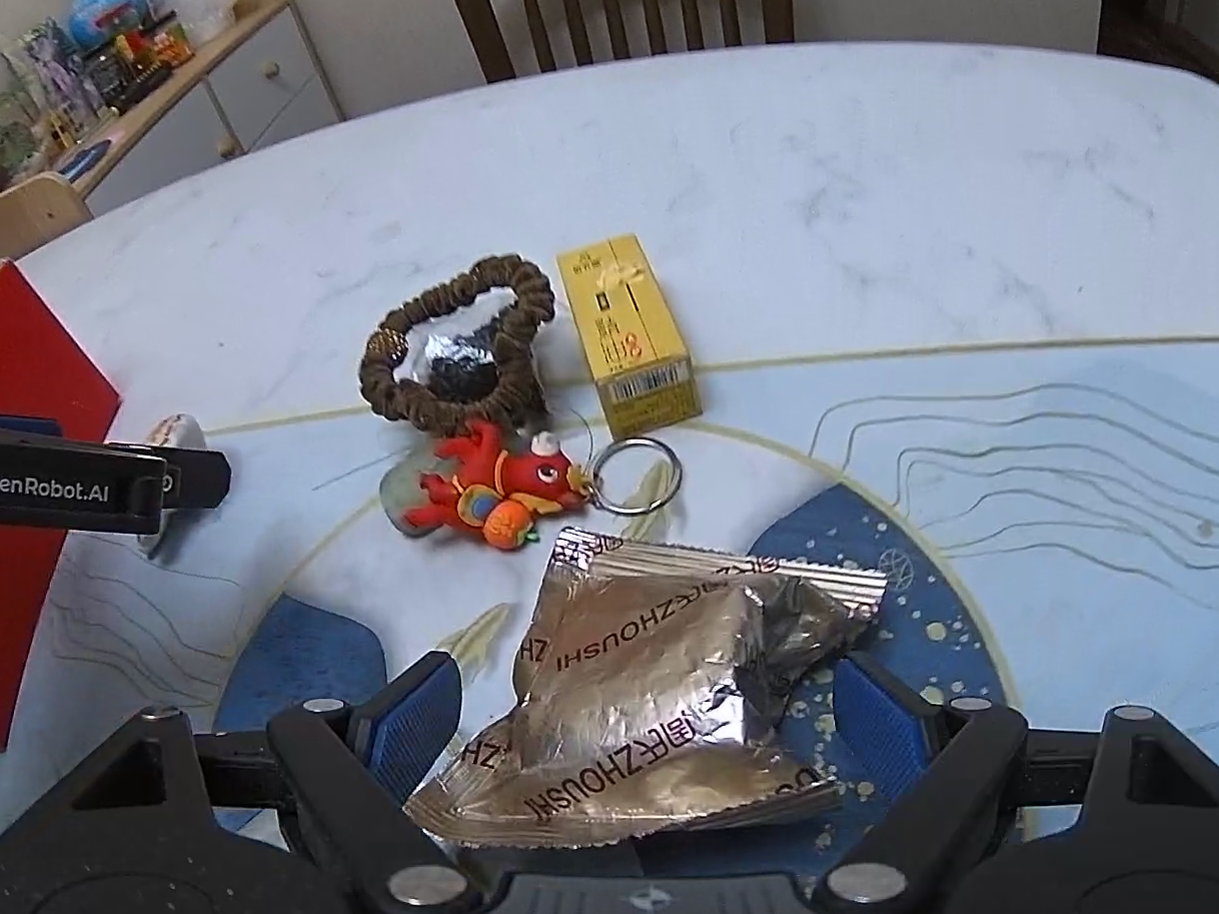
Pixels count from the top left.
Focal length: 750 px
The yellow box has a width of one inch.
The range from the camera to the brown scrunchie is nine inches.
